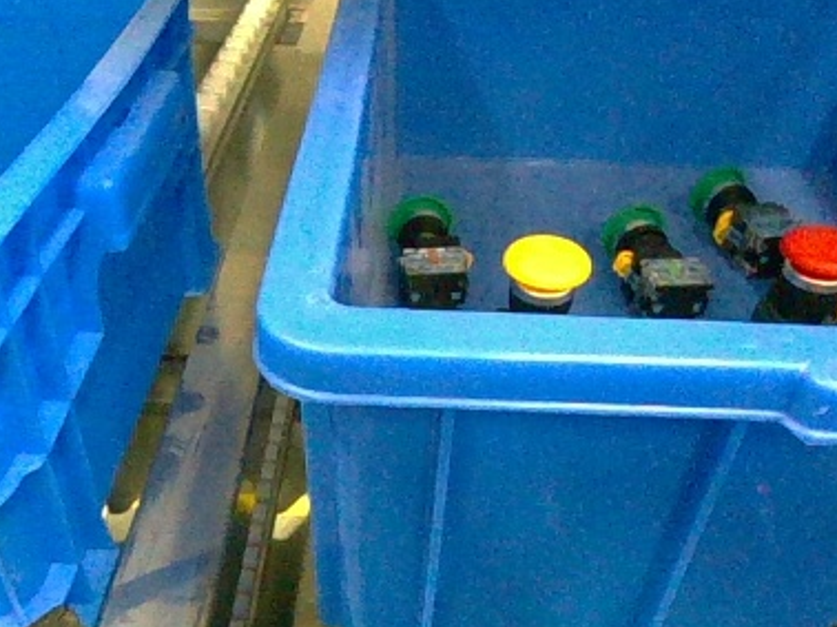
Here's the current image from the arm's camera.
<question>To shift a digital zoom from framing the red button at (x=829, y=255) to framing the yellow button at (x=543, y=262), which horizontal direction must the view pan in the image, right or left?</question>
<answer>left</answer>
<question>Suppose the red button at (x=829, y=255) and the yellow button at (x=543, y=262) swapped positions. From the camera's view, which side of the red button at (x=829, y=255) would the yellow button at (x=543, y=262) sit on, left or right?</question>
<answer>right</answer>
